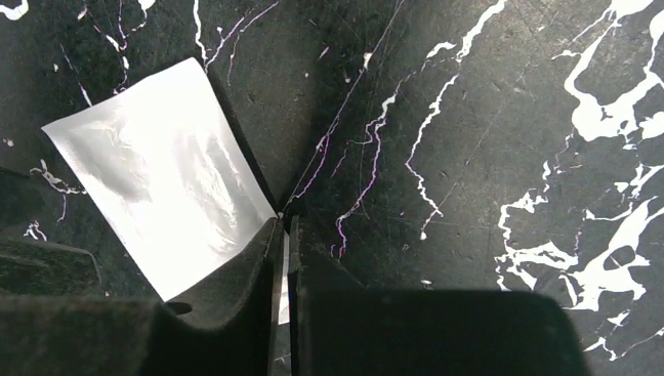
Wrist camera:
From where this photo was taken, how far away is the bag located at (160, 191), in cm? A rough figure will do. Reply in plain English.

Depth: 15 cm.

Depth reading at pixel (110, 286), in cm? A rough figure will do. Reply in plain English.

It's 18 cm away.

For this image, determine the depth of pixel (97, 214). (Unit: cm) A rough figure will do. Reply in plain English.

Its depth is about 16 cm.

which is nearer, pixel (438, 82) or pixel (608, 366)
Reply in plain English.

That would be pixel (438, 82).

